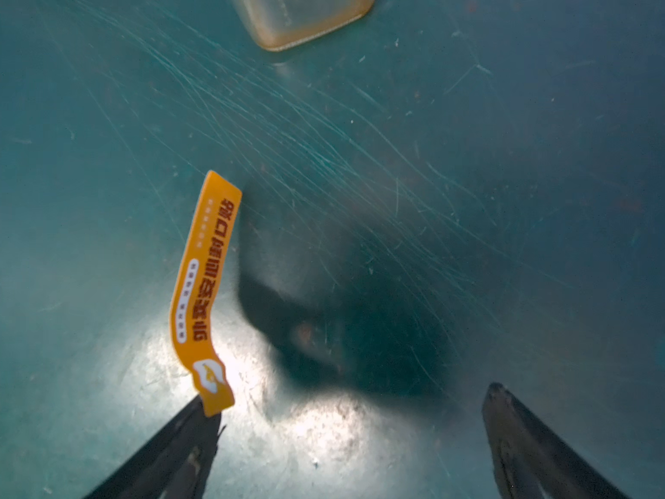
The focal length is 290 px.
Input: From the fingertips, how would one move along the gripper's axes to arrive at the label at <205, 295>? A rough figure will do. Don't use digits.
Output: left: five centimetres / up: three centimetres / forward: two centimetres
